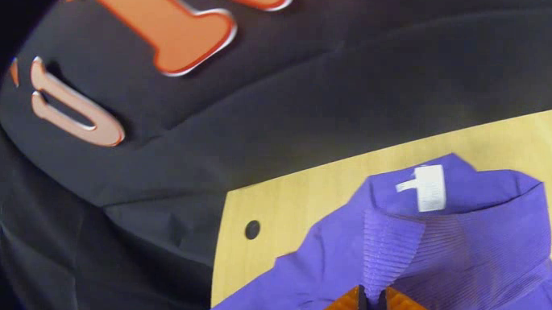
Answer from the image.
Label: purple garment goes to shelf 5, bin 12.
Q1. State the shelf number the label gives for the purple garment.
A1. The label gives shelf 5.

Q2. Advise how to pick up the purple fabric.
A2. Pinch a fold of it gently and lift slowly so it doesn't snag or slip.

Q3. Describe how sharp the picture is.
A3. The image is somewhat soft and blurry, with little fine detail.

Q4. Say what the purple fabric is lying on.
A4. A light wooden surface

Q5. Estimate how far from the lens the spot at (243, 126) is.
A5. 16.2 in

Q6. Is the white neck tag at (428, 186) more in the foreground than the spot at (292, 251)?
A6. Yes

